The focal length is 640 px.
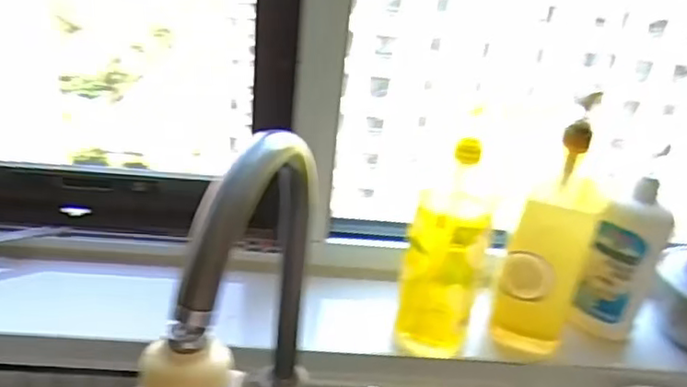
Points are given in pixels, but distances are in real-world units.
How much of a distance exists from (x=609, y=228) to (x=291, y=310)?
393mm

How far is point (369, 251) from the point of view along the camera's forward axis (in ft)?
2.720

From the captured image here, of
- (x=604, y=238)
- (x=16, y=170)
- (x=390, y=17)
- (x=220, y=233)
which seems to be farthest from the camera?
(x=390, y=17)

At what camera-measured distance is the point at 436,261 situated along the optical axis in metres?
0.666

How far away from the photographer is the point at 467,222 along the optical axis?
25.08 inches

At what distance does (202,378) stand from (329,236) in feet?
1.604

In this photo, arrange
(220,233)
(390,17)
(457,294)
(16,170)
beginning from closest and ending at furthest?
1. (220,233)
2. (457,294)
3. (16,170)
4. (390,17)

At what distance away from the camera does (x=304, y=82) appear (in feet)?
2.302

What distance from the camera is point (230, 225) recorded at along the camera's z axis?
13.52 inches

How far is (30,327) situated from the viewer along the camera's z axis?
790mm

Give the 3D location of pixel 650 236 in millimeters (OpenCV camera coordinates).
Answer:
(338, 47, 704)

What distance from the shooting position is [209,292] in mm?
331

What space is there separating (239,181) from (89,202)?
0.557 m

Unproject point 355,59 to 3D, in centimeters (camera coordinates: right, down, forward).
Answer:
(1.8, -19.3, 92.1)

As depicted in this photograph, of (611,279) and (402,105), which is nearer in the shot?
(611,279)

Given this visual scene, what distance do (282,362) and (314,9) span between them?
0.356 meters

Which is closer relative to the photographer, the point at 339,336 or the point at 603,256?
the point at 603,256

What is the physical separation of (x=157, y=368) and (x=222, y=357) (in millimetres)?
34

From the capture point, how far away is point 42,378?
62.0 centimetres

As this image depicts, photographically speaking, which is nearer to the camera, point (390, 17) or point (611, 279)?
point (611, 279)

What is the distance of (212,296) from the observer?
0.332 metres

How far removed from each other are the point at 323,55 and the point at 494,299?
13.53 inches

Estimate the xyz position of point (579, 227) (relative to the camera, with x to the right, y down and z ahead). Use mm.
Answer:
(239, 34, 647)
